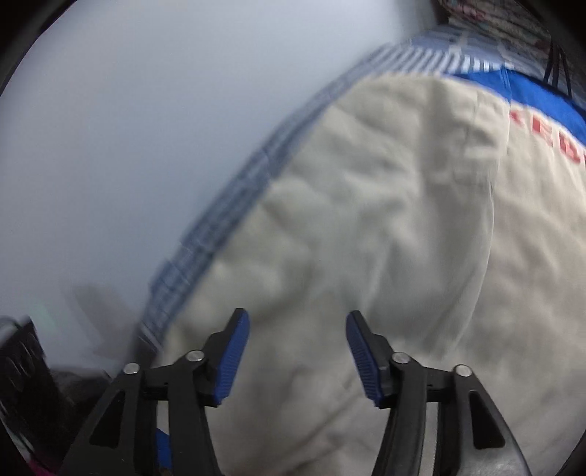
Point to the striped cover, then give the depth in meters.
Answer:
(234,204), 0.253 meters

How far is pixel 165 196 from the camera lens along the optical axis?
229mm

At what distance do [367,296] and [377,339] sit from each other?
0.072 meters

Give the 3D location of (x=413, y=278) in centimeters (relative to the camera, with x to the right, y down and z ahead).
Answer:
(8.6, 1.9, 14.8)

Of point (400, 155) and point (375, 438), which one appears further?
point (400, 155)

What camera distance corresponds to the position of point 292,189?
0.751 ft

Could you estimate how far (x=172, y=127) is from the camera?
0.198m

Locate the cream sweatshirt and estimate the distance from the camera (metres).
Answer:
[385, 219], 0.175 metres

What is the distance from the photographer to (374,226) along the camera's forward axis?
17.7 cm

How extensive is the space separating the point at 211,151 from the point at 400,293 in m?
0.255

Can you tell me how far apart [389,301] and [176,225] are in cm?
24.8

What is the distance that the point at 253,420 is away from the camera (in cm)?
14.7

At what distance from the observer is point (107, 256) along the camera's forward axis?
197mm

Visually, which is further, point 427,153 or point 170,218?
point 170,218

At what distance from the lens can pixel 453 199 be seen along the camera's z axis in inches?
6.09

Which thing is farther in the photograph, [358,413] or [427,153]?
[427,153]

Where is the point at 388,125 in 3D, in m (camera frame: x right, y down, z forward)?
(0.107, -0.145, 0.214)

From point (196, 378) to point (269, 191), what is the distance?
20.5cm

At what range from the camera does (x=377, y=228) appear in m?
0.175
